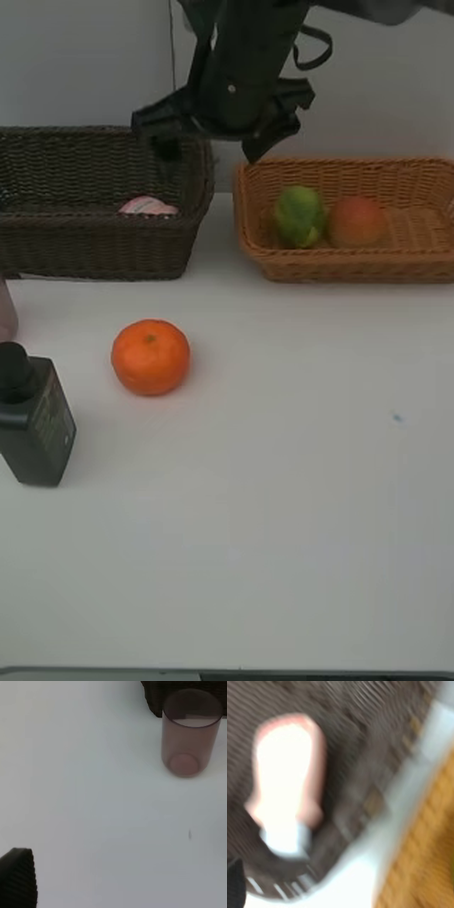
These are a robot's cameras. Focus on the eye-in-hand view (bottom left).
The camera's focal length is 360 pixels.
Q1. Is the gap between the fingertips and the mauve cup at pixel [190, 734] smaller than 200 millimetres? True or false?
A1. false

